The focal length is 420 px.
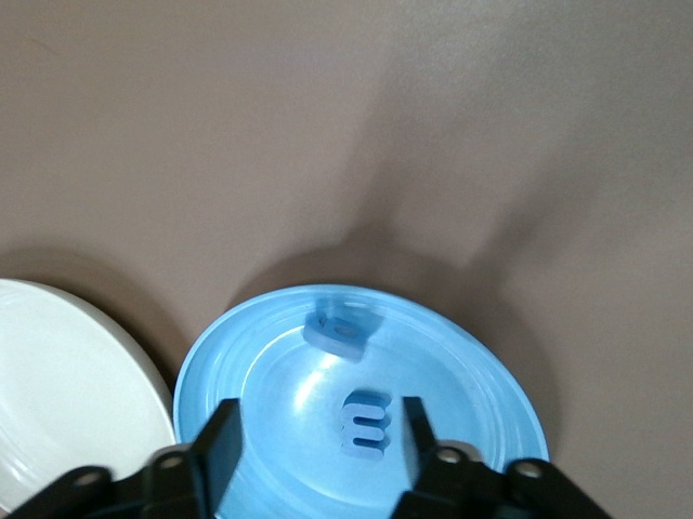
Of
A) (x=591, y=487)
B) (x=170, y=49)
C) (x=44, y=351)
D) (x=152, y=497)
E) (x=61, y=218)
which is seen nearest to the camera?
(x=152, y=497)

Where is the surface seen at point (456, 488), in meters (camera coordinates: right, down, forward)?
(0.025, 0.054, 0.098)

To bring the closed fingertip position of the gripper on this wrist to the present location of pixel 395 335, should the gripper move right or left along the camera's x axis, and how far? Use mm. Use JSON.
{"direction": "right", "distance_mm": 33}

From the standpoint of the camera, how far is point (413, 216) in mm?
196

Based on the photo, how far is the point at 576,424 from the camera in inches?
8.26

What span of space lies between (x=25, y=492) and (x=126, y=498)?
0.895ft

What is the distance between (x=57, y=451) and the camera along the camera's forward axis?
28.8 centimetres

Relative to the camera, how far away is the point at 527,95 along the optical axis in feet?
0.56

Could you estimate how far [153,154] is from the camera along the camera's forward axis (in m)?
0.21

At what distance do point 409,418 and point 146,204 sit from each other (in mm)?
177

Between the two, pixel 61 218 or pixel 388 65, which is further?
pixel 61 218

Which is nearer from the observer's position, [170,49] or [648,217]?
[648,217]

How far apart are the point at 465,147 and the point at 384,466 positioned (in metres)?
0.17

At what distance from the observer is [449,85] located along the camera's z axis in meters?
0.18

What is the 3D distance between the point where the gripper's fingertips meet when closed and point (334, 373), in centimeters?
5.8

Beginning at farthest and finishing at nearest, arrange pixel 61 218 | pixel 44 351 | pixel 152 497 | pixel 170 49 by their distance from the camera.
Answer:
1. pixel 44 351
2. pixel 61 218
3. pixel 170 49
4. pixel 152 497

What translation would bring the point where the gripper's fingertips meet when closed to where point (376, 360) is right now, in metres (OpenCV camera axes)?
(0.025, -0.009, 0.050)

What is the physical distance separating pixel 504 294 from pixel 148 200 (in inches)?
7.44

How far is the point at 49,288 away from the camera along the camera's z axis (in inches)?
9.36

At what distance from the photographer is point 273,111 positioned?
0.20 metres

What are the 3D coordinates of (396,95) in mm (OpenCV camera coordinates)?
(21, -72, 182)

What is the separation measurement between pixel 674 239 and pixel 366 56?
5.98 inches

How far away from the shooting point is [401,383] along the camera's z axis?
21.4 cm

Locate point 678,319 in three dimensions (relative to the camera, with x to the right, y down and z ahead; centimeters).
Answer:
(14.6, 2.6, 18.4)

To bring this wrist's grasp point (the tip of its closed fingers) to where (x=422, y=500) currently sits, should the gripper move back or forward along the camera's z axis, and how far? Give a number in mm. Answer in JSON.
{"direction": "back", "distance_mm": 75}

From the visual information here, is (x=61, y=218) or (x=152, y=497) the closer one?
(x=152, y=497)

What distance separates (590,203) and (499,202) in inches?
1.47
